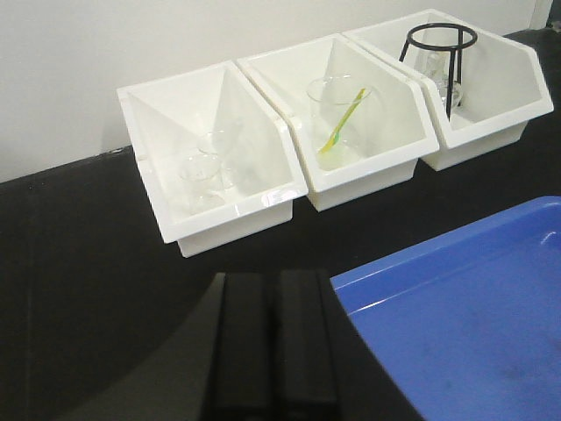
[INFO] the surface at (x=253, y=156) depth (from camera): 52.2 cm
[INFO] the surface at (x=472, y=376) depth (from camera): 34.6 cm
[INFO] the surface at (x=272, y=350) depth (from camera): 8.4 cm
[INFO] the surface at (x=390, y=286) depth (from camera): 40.0 cm
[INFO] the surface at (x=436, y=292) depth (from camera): 40.5 cm
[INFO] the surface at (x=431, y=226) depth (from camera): 46.9 cm
